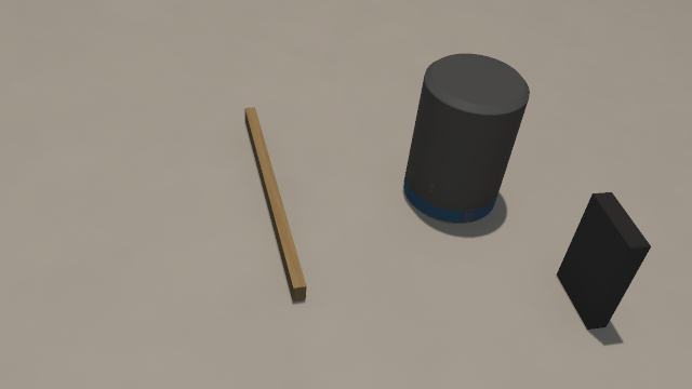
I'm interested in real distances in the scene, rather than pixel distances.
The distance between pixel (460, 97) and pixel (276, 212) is 0.154 m.
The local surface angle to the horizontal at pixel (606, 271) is 90°.
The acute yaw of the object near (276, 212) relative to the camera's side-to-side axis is 75°.
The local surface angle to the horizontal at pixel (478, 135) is 90°.
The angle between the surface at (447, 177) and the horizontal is 90°.
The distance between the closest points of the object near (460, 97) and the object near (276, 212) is 0.099 m.
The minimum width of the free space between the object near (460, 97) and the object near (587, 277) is 0.069 m.
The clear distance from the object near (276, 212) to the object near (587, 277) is 0.183 m.
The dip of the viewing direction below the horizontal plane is 42°.
